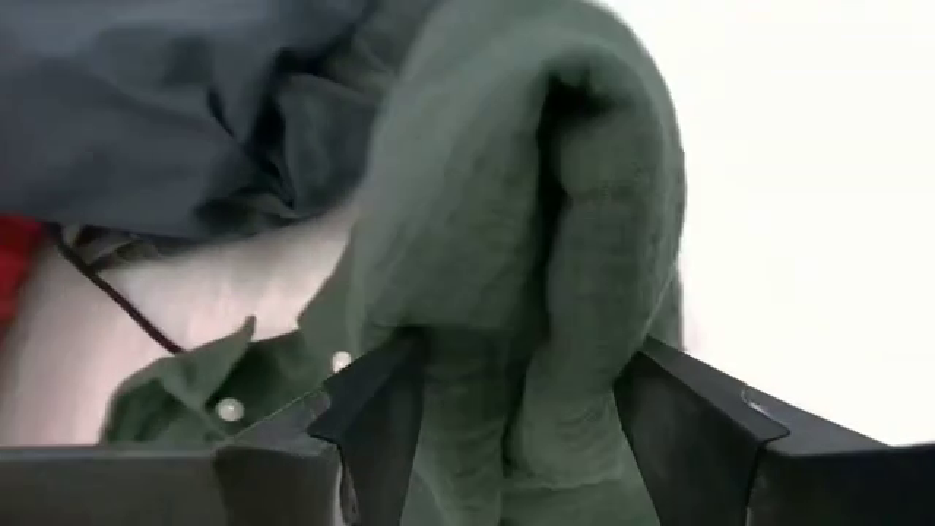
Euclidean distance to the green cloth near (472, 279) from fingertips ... 2.5 centimeters
